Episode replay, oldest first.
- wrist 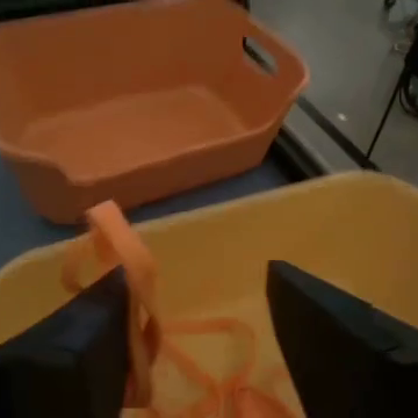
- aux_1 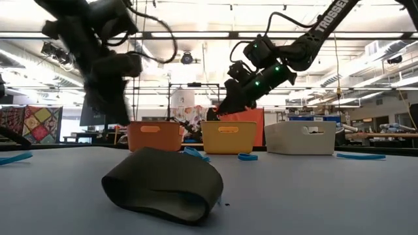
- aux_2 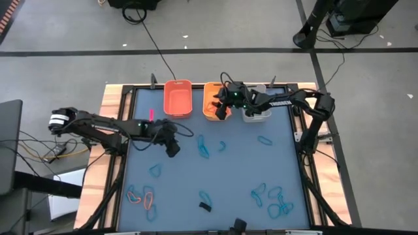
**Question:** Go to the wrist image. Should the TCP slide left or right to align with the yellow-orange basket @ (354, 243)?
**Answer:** right

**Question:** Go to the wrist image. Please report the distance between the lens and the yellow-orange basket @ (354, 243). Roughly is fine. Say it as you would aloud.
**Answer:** two hundred millimetres

